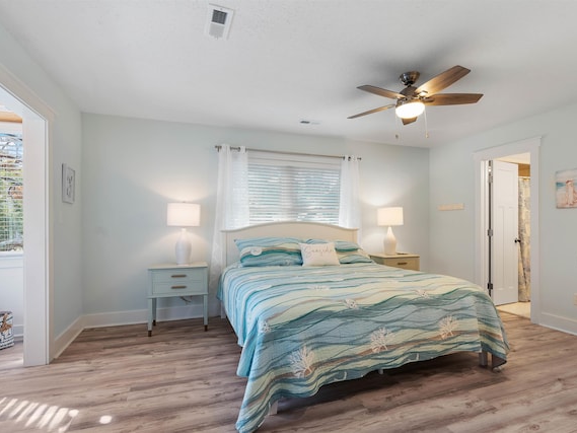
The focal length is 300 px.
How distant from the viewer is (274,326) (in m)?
1.73

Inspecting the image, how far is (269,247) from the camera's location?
10.9 ft

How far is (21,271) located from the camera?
3.12 metres

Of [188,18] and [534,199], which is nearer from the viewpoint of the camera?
[188,18]

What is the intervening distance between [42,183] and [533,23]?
3.70 meters

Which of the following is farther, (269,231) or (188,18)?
(269,231)

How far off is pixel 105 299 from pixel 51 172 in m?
1.61

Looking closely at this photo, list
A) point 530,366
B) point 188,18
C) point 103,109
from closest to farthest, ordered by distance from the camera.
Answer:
1. point 188,18
2. point 530,366
3. point 103,109

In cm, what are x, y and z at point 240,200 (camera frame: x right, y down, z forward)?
(-61, -21, 383)

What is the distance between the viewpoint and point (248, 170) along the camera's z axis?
3913 mm

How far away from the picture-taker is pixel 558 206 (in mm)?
3218

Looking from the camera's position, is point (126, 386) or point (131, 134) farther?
point (131, 134)

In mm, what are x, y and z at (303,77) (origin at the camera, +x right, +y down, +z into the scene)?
(131, -1201, 2566)

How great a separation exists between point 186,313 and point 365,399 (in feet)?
8.06

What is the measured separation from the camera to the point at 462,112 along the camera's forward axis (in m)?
3.33

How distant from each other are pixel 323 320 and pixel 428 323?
0.83 metres

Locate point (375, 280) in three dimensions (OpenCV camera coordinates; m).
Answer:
(0.71, 0.52, 2.42)

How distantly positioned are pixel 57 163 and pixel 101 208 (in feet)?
2.74

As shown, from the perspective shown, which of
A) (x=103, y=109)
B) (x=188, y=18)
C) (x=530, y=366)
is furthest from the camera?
(x=103, y=109)

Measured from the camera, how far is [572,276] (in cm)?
311

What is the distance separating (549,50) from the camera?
6.97 ft

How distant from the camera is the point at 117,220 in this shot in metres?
3.47

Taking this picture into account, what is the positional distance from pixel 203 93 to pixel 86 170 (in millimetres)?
1677
